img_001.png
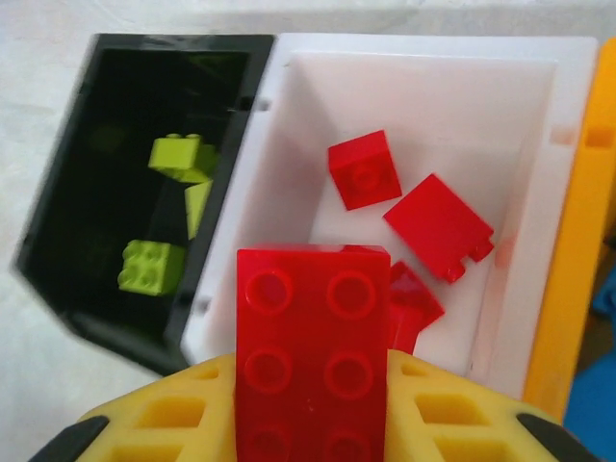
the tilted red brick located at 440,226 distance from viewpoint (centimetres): 17.0
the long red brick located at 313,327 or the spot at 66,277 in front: long red brick located at 313,327
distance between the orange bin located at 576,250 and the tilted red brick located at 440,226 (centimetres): 6.2
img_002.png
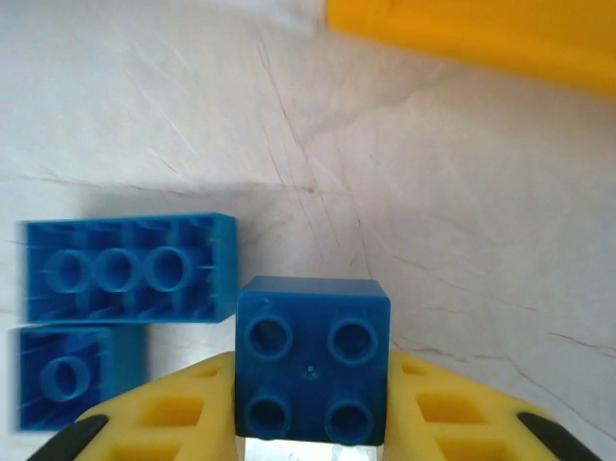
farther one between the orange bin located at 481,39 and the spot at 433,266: spot at 433,266
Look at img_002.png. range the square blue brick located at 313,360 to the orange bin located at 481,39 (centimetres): 8.4
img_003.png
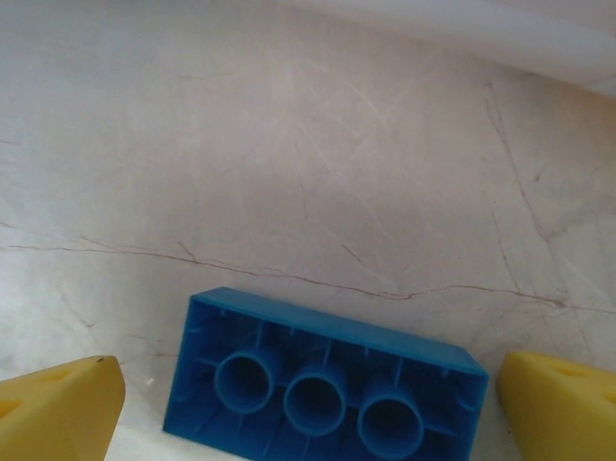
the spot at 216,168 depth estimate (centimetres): 10.8
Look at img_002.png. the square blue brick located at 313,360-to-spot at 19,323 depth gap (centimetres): 6.6
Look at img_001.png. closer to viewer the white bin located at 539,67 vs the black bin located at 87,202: white bin
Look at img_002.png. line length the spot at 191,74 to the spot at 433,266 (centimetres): 10.7
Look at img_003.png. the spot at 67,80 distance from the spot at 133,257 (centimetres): 6.0
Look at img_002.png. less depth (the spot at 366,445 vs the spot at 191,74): spot at 366,445
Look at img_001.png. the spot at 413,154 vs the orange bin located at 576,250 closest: orange bin located at 576,250
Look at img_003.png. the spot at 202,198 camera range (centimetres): 10.8
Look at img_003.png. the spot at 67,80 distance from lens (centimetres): 11.7
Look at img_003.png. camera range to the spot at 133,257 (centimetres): 11.1
